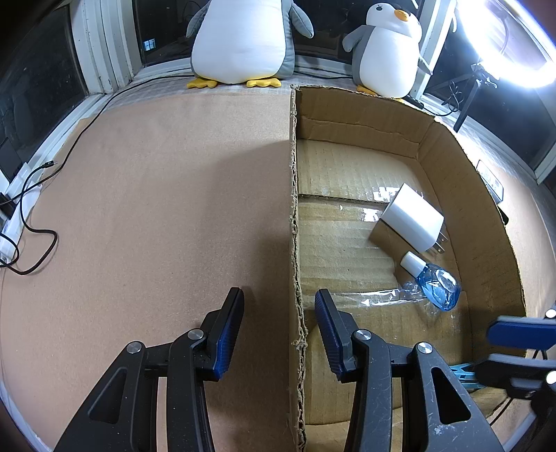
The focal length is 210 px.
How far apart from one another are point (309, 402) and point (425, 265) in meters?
0.122

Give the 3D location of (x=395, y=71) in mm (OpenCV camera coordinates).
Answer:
(202, -287, 246)

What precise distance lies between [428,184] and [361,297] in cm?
15.4

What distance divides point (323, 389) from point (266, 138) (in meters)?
0.222

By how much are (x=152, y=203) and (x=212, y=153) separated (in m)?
0.075

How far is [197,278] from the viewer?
0.440ft

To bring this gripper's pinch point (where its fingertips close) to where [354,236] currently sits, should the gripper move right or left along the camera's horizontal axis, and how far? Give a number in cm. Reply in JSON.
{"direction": "right", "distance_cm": 5.6}

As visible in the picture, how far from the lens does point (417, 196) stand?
0.145 meters

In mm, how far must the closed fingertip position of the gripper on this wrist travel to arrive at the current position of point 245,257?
33

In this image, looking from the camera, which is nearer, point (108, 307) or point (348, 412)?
point (348, 412)

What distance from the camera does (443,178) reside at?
16.7 centimetres

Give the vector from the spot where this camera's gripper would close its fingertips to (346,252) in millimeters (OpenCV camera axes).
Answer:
(47, -23, 16)

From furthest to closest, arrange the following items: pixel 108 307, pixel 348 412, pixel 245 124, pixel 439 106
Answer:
1. pixel 439 106
2. pixel 245 124
3. pixel 108 307
4. pixel 348 412

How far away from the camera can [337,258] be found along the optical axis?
144 millimetres

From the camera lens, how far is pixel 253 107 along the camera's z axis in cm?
24.0

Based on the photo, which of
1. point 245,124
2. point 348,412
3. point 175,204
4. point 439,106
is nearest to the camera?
point 348,412

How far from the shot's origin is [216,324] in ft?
0.281

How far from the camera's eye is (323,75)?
1.107 feet

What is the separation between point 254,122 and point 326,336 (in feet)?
0.739

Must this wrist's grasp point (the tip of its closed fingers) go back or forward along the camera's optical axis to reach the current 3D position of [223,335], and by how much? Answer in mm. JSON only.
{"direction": "back", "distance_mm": 51}

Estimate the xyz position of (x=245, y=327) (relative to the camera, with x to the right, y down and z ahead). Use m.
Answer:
(-0.021, 0.056, 0.122)

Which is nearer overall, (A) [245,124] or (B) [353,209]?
(B) [353,209]

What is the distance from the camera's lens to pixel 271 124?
0.219 meters

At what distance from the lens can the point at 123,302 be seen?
0.393 feet

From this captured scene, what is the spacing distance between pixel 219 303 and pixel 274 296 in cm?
3.5

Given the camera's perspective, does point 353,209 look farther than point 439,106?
No

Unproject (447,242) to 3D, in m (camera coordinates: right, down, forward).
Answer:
(0.158, 0.006, 0.156)
